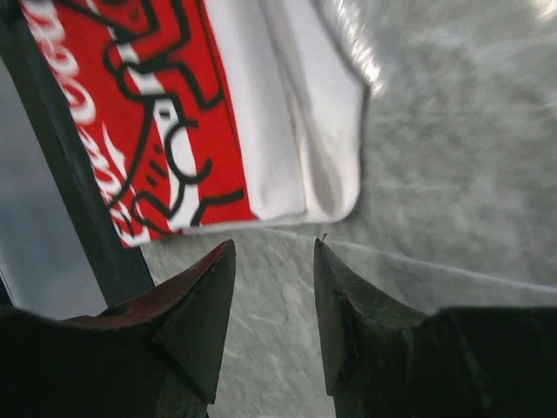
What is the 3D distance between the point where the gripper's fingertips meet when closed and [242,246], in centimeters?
11.4

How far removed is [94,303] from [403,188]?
1.433ft

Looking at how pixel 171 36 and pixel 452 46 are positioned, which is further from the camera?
pixel 171 36

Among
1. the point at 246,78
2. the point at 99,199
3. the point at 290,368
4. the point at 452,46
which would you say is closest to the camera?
the point at 452,46

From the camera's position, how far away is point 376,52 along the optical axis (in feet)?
0.551

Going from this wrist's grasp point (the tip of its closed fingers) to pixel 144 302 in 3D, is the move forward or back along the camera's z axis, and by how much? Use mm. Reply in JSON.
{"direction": "back", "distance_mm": 65}

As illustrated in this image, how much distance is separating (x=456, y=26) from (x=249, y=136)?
0.350 ft

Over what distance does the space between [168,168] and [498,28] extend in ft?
0.652

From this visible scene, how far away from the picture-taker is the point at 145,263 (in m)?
0.350

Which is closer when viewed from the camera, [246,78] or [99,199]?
[246,78]

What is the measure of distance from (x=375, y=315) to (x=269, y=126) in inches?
5.03

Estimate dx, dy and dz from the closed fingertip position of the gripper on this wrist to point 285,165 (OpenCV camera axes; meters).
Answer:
(0.005, -0.041, 0.034)

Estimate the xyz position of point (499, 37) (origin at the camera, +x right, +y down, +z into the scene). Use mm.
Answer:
(88, -70, 139)

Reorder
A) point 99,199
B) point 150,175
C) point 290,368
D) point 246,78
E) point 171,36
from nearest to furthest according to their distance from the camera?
point 246,78 < point 171,36 < point 150,175 < point 290,368 < point 99,199

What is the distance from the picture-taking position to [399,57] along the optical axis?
0.162m

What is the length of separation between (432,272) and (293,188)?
86 mm

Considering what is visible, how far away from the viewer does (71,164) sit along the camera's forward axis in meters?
0.378

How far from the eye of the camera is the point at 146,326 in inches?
2.39

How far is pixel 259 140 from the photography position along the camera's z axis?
179 mm

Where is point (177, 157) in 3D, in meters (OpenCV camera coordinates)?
(-0.072, -0.033, 0.228)

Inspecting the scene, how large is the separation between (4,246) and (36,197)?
0.760ft

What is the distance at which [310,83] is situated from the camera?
192mm

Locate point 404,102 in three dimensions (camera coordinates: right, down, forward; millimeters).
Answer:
(58, -51, 167)

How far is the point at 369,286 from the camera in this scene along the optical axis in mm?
96

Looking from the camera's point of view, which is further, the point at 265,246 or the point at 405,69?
the point at 265,246

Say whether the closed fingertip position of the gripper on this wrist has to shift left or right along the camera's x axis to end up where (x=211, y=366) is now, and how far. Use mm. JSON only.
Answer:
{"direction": "left", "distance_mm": 17}

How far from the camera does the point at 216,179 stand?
8.59 inches
